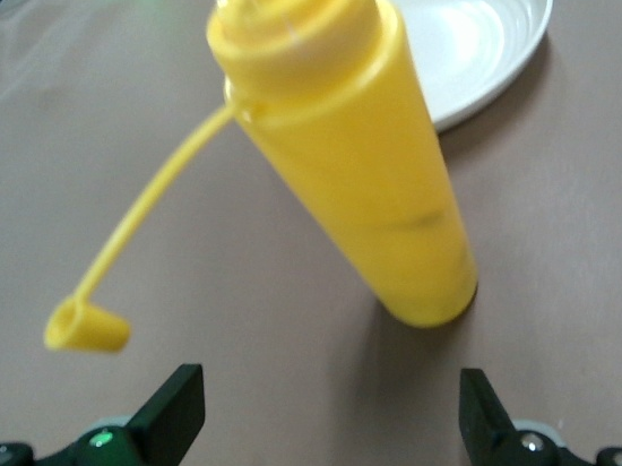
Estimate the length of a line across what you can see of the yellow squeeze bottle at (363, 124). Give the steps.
Real size: about 4.5 cm
Edges: (265, 156), (425, 105)
Apparent size = sqrt((425 - 265)^2 + (156 - 105)^2) = 168 px
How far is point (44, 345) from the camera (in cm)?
28.7
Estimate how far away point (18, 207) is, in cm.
39.5
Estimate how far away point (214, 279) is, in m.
0.264
